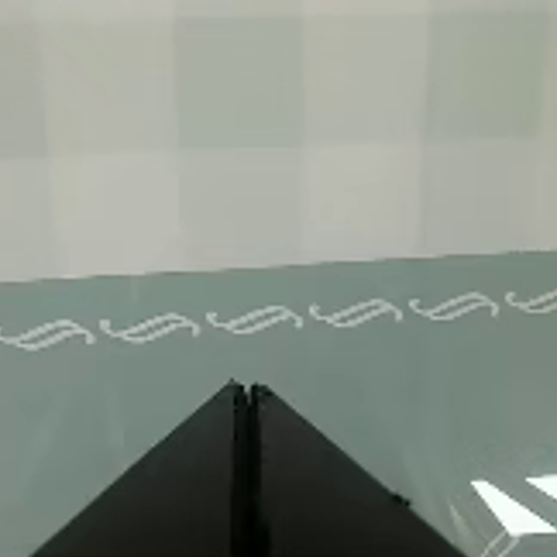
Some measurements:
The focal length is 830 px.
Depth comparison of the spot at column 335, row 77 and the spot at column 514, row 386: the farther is the spot at column 514, row 386.
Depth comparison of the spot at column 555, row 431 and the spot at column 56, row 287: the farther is the spot at column 555, row 431.
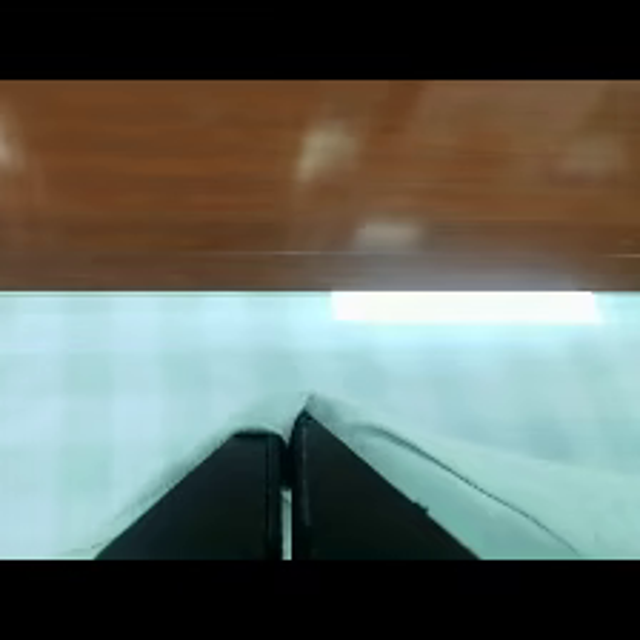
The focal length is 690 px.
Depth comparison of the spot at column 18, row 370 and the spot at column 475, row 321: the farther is the spot at column 475, row 321.
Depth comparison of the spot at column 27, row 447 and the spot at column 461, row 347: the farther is the spot at column 461, row 347.
